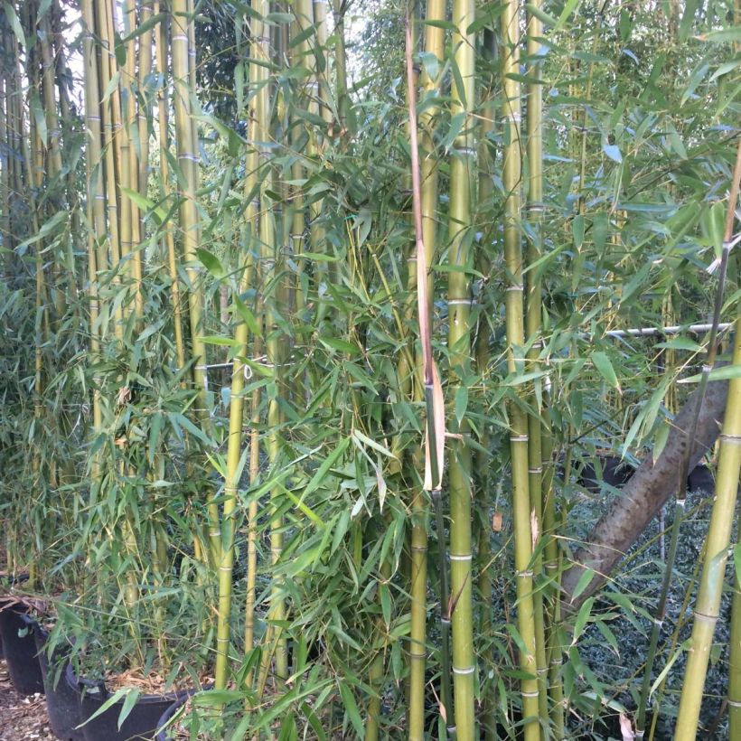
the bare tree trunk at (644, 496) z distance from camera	297.6cm
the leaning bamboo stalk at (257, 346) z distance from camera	329.0cm
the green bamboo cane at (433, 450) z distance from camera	229.3cm
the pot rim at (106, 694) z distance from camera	417.4cm
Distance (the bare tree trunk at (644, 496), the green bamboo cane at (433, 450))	92.1cm
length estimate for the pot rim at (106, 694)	48.6cm
